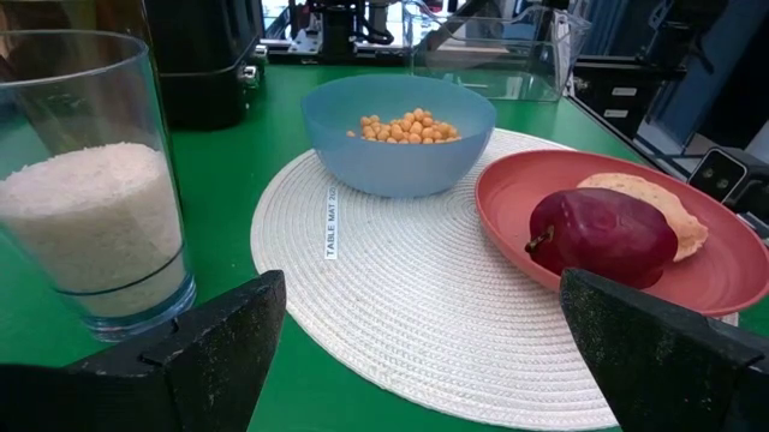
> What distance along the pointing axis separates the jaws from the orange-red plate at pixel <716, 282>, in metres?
0.13
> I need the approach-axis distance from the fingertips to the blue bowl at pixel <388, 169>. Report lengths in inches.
8
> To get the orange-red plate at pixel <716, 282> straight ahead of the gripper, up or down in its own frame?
down
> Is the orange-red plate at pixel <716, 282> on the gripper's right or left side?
right
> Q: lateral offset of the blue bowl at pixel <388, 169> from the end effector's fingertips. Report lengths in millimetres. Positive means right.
-11
